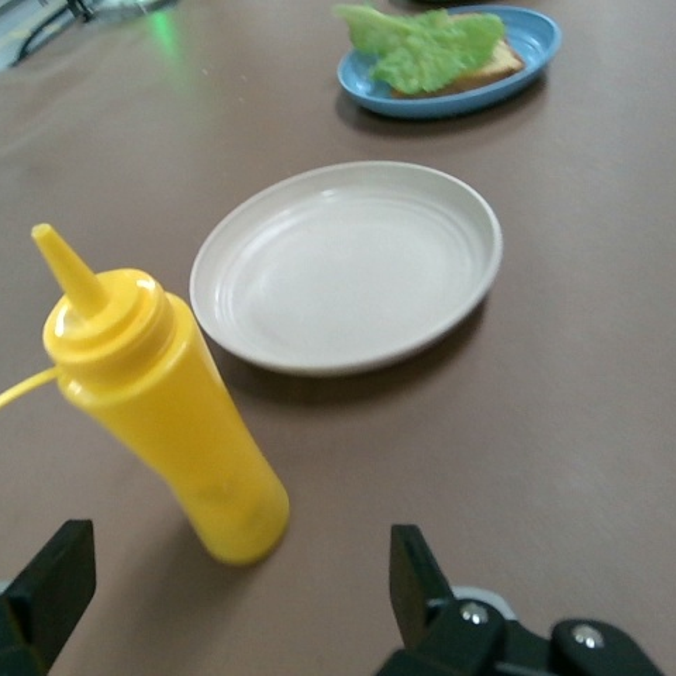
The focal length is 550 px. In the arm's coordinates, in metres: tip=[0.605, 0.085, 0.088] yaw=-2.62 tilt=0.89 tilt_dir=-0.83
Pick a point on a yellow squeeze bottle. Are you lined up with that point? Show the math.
Yellow squeeze bottle: at (124, 341)
Going straight down, the gripper lands at: (313, 623)
Error right in the picture ≈ -0.020 m
Error up in the picture ≈ 0.038 m
Picture right, in the arm's axes = (cos(yaw), sin(yaw)) = (cos(-2.62), sin(-2.62)) = (-0.867, -0.498)
Picture up, in the arm's axes = (-sin(yaw), cos(yaw)) = (0.498, -0.867)
Move = error right × picture right + error up × picture up = -0.020 × (-0.867, -0.498) + 0.038 × (0.498, -0.867) = (0.036, -0.023) m
New position = tip + move = (0.605, 0.085) + (0.036, -0.023) = (0.641, 0.062) m
Distance to move = √(0.036² + (-0.023)²) = 0.043 m
Lined up (within 0.02 m)? 0.043 ≥ 0.02, so no
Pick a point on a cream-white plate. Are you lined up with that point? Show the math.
Cream-white plate: at (349, 264)
Going straight down, the gripper lands at: (313, 623)
Error right in the picture ≈ 0.038 m
Error up in the picture ≈ 0.221 m
Picture right, in the arm's axes = (cos(yaw), sin(yaw)) = (cos(-2.62), sin(-2.62)) = (-0.867, -0.498)
Picture up, in the arm's axes = (-sin(yaw), cos(yaw)) = (0.498, -0.867)
Move = error right × picture right + error up × picture up = 0.038 × (-0.867, -0.498) + 0.221 × (0.498, -0.867) = (0.077, -0.211) m
New position = tip + move = (0.605, 0.085) + (0.077, -0.211) = (0.682, -0.126) m
Distance to move = √(0.077² + (-0.211)²) = 0.225 m
Lined up (within 0.02 m)? 0.225 ≥ 0.02, so no
